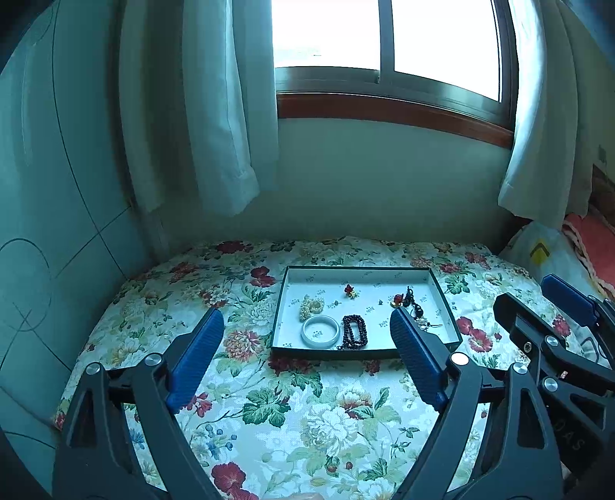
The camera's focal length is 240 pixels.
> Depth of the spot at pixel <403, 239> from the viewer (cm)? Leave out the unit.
73.9
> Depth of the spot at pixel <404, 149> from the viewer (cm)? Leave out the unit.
59.6
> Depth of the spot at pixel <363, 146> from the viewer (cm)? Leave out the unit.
59.9
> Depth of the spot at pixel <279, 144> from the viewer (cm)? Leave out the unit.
59.9
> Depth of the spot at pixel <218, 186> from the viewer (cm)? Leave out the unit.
45.4
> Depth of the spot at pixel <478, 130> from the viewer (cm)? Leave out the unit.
53.4
